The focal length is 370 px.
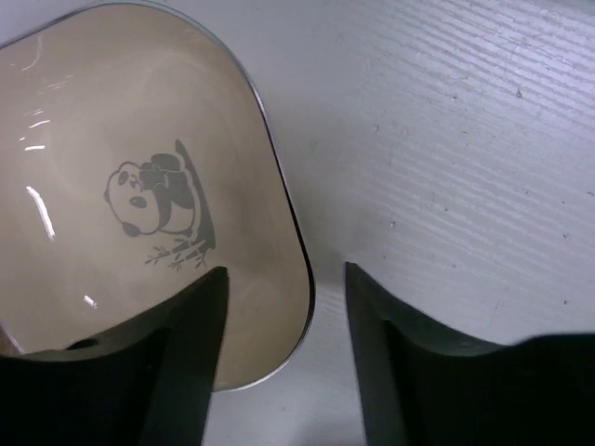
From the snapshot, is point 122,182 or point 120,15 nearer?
point 120,15

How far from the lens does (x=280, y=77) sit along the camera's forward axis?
141mm

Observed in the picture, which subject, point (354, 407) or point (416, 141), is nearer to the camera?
point (416, 141)

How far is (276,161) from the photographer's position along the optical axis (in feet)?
0.491

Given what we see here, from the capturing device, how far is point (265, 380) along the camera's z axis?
18.5 cm

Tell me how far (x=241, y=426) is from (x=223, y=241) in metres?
0.106

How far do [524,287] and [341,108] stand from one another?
0.336 ft

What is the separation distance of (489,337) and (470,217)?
0.179 feet

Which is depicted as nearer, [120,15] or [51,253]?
[120,15]

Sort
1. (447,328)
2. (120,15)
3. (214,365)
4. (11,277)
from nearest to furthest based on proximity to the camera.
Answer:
(447,328)
(214,365)
(120,15)
(11,277)

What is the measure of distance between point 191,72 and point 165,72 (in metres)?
0.011

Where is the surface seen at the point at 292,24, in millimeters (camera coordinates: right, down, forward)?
(-3, -74, 134)

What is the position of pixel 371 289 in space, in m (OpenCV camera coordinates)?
(0.022, 0.019, 0.112)

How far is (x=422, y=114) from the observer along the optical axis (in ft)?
0.444

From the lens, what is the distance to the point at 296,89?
141 millimetres

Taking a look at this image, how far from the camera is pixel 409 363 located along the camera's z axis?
0.064 metres

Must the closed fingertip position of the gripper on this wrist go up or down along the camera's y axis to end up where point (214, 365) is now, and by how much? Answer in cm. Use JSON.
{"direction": "down", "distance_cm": 2.8}

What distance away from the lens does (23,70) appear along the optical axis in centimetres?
16.0

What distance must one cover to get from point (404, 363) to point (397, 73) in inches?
4.14

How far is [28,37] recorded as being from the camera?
155 millimetres

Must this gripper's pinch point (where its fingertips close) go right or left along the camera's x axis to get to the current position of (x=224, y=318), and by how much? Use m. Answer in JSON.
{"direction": "left", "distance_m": 0.023}

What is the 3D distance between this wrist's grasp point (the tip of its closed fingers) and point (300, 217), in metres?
0.024

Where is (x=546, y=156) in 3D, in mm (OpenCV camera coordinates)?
(89, -25, 132)

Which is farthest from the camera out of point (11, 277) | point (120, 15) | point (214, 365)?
point (11, 277)

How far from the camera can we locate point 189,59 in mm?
145

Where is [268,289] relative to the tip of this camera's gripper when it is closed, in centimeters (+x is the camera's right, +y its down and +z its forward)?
(-0.9, 1.0, 1.8)

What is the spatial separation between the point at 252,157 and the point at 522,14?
10.7 centimetres
